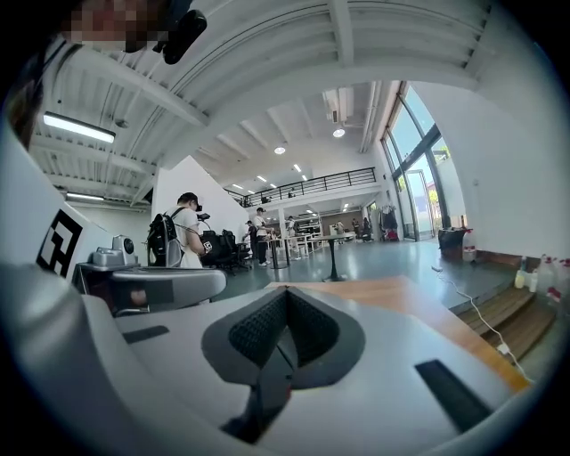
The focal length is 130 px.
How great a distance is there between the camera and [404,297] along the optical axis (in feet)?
1.606

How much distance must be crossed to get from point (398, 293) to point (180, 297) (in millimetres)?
875

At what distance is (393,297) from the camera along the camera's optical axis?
534 millimetres

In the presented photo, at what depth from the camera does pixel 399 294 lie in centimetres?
53.6

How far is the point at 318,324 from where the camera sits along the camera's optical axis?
71mm

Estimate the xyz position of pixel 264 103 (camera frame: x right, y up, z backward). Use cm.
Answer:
(-25.8, 141.1, -126.3)

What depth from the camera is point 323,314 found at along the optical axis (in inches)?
2.69

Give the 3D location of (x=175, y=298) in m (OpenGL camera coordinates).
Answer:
(-0.091, -0.061, -0.083)

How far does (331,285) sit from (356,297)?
0.775 feet

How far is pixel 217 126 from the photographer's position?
151.6 centimetres

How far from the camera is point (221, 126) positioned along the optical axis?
4.946 feet

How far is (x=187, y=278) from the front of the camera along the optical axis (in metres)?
0.094

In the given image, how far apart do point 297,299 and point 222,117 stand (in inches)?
86.87

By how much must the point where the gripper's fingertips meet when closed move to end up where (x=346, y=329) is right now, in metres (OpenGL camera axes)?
(0.035, 0.003, 0.054)

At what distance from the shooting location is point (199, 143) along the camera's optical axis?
171.0 centimetres

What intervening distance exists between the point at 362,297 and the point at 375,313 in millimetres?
746

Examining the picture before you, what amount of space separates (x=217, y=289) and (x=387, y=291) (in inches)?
33.52

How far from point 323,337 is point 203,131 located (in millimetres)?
2458

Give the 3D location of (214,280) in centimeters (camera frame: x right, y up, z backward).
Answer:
(-6.8, -5.3, -11.2)
